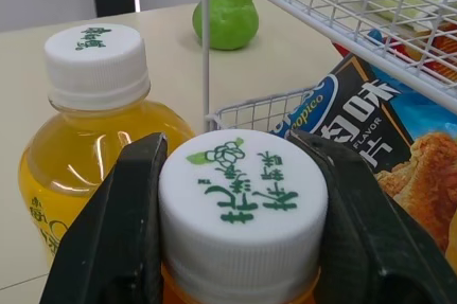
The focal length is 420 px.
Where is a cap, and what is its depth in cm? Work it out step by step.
Position in the image: (244, 195)
Edge pixels: (161, 220), (323, 220)
Apparent size = 323 − 161 = 162 px
Physical size ≈ 2.7 cm
Depth = focal length × physical size ÷ apparent size = 420 × 2.7 ÷ 162 = 7.0 cm
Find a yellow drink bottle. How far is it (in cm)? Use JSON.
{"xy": [98, 72], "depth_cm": 11.1}
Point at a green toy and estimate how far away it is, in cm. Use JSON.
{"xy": [234, 19], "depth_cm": 44.2}
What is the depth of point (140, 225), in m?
0.06
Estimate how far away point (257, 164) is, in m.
0.08
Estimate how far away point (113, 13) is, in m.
0.69
